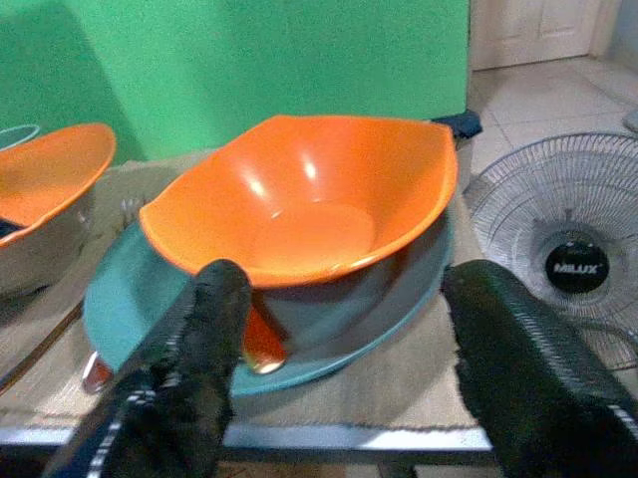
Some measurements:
The estimated depth of the orange bowl seen at (299, 199) from the camera is 311 millimetres.
The surface at (313, 104) is at a depth of 433 millimetres.
Between the surface at (221, 260) and the surface at (48, 307), the one more in the foreground is the surface at (221, 260).
The depth of the surface at (613, 276) is 701 millimetres.
The camera's distance to the surface at (174, 62) comes out to 418 millimetres.
The real-world distance between the orange bowl seen at (299, 199) and the surface at (48, 307) is approximately 197 millimetres.
The depth at the surface at (353, 109) is 433 millimetres.
In camera coordinates, the surface at (144, 178) has a depth of 447 millimetres.
